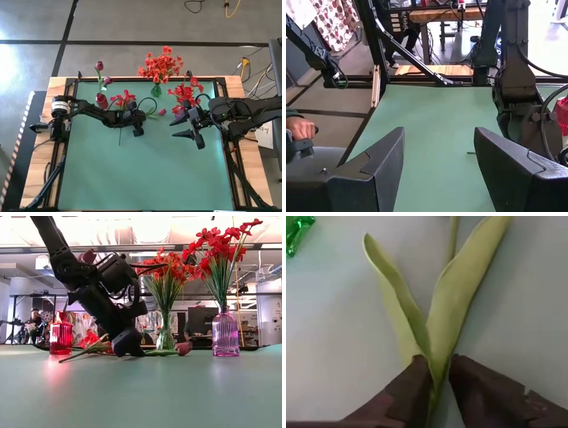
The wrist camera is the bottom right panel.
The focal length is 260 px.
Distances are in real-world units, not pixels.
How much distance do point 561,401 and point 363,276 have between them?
0.12 metres

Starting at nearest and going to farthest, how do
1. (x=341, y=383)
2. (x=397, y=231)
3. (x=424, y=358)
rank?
(x=424, y=358)
(x=341, y=383)
(x=397, y=231)

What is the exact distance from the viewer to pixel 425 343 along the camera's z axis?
0.11 meters

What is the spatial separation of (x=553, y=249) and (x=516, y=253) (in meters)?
0.01

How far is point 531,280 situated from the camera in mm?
113

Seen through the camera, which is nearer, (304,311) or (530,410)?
(530,410)

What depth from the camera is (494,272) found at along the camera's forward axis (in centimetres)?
12.0

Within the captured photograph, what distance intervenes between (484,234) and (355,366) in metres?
0.09

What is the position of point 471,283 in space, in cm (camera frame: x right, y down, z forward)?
(1.9, -1.6, 11.0)

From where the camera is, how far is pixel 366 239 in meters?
0.15

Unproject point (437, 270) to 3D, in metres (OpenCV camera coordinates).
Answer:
(0.005, -0.026, 0.132)

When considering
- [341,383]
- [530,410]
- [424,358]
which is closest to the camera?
[530,410]

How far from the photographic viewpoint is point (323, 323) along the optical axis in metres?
0.15

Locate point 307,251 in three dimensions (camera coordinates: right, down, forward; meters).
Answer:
(-0.083, -0.048, 0.176)

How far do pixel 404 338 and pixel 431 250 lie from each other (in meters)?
0.05

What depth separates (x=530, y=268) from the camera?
115mm

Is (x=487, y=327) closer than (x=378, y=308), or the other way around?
(x=487, y=327)

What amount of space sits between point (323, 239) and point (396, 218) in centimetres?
5.5

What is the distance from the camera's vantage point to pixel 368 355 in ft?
0.42

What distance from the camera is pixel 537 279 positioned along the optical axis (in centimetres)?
11.2

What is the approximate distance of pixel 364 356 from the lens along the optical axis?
0.13 metres

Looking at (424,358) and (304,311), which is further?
(304,311)

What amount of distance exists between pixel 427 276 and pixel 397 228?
0.04 m
